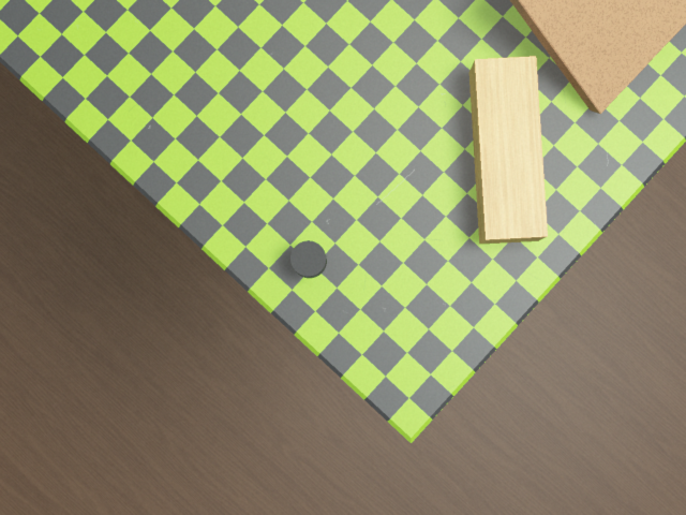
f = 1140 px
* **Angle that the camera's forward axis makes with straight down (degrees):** 4°
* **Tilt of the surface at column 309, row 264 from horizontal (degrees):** 0°
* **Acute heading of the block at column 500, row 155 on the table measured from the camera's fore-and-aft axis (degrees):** 1°
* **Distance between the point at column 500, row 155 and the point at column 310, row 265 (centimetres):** 10.2 cm
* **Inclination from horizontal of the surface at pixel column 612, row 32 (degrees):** 34°
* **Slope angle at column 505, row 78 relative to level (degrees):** 0°
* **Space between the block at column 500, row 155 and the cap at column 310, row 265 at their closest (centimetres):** 7.4 cm
